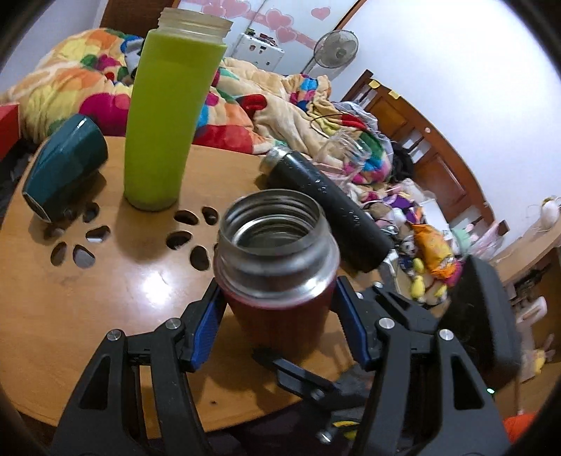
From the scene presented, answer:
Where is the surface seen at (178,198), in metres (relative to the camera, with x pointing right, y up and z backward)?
(-0.114, 0.032, -0.219)

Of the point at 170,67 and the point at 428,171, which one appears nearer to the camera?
the point at 170,67

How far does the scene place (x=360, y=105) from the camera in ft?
4.58

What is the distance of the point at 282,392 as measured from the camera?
0.15m

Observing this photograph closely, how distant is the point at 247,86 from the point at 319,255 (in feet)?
2.43

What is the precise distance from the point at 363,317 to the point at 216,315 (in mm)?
69

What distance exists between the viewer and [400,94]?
113.3 centimetres

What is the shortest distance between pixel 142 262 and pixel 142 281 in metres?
0.02

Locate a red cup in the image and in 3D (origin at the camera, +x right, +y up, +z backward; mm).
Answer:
(280, 315), at (0, -40, -91)

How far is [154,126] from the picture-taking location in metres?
0.13

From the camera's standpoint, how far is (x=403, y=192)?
0.98 m

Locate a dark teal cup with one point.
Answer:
(63, 172)

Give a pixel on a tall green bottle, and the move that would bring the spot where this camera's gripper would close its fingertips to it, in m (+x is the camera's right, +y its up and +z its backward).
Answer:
(168,119), offset (-0.081, 0.113, 0.005)

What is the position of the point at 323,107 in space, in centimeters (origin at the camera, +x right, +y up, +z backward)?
(17.6, 49.8, -78.4)

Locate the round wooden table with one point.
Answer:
(70, 298)

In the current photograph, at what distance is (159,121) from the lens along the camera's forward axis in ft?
0.41

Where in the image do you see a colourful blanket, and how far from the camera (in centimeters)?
(263, 102), 56.8 centimeters

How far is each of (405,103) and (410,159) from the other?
0.48m

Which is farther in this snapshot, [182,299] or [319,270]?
[182,299]

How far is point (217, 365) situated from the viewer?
0.14 meters

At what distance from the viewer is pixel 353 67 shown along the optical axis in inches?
56.47

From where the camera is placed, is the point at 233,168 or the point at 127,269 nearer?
the point at 127,269

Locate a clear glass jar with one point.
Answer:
[345,150]
